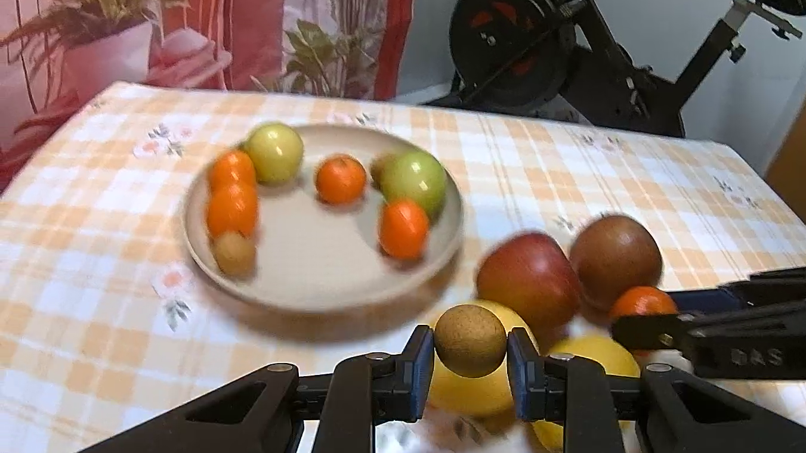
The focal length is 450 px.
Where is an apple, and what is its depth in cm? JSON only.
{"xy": [528, 275], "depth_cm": 23.4}
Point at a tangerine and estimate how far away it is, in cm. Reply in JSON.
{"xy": [233, 205], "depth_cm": 25.1}
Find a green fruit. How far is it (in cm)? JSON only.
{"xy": [276, 149], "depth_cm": 30.0}
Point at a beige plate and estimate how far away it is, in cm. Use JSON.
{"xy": [320, 256], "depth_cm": 28.0}
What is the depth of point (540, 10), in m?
1.203
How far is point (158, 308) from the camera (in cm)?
22.4
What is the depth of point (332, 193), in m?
0.303
